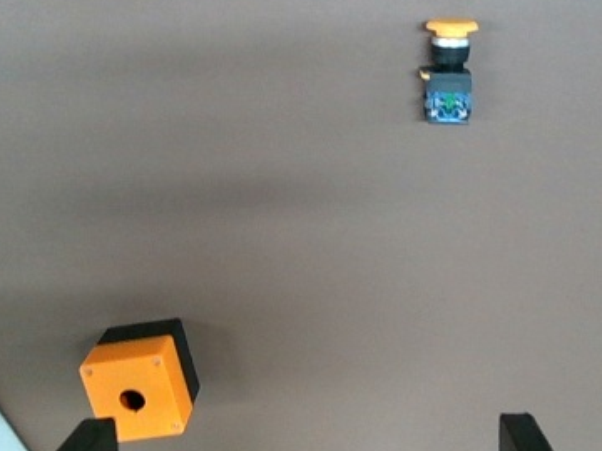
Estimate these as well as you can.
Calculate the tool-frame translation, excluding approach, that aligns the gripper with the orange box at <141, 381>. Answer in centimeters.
15.9 left and 13.9 down
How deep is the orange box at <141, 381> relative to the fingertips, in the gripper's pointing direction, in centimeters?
35.6
